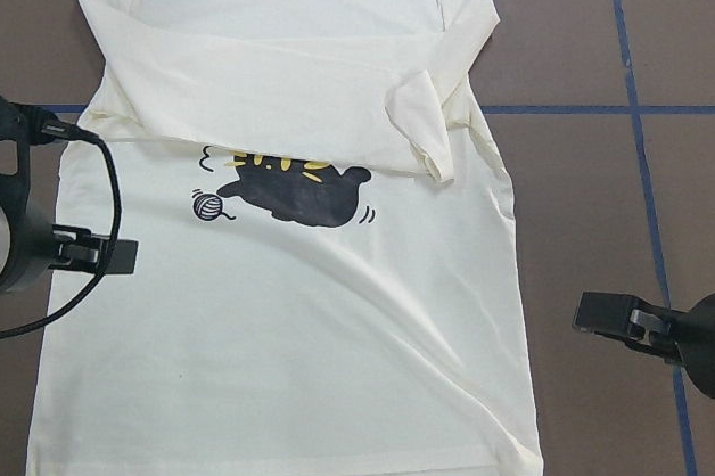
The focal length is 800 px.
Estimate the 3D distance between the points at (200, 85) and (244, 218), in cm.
16.9
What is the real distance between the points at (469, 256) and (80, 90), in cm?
46.9
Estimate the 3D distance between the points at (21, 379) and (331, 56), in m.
0.484
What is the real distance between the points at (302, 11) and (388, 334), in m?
0.394
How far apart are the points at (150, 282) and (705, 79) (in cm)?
67.0
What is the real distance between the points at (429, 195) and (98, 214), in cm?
35.6
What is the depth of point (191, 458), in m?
0.764
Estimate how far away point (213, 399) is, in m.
0.785
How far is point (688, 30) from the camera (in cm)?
93.9
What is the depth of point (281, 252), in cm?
83.4
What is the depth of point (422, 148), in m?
0.861
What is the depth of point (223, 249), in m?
0.841
